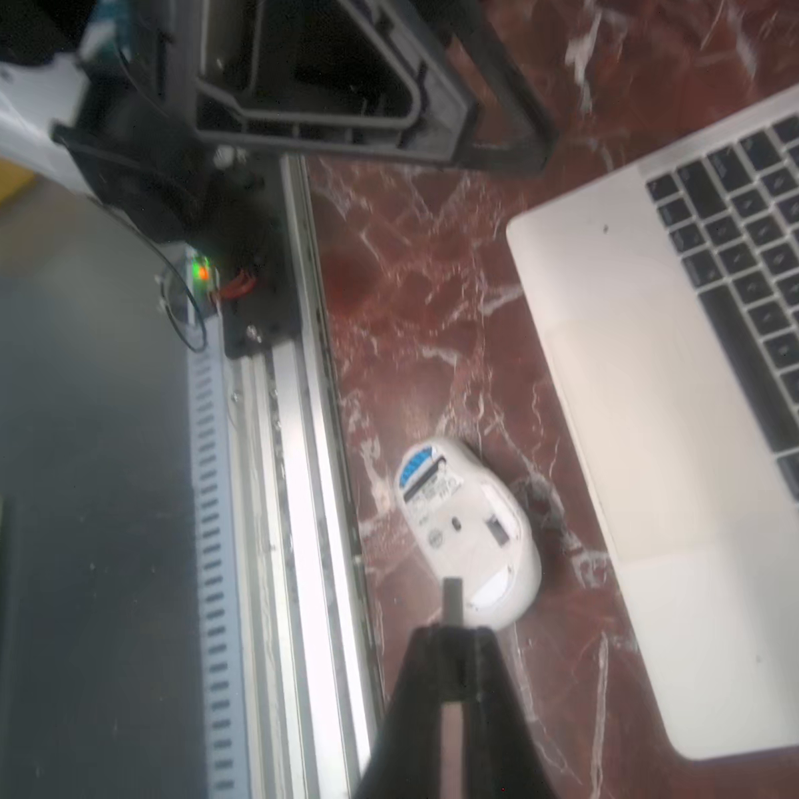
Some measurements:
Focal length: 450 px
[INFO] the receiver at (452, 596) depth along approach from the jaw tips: 1.0cm
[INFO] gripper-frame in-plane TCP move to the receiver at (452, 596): Right 0.0cm and up 0.3cm
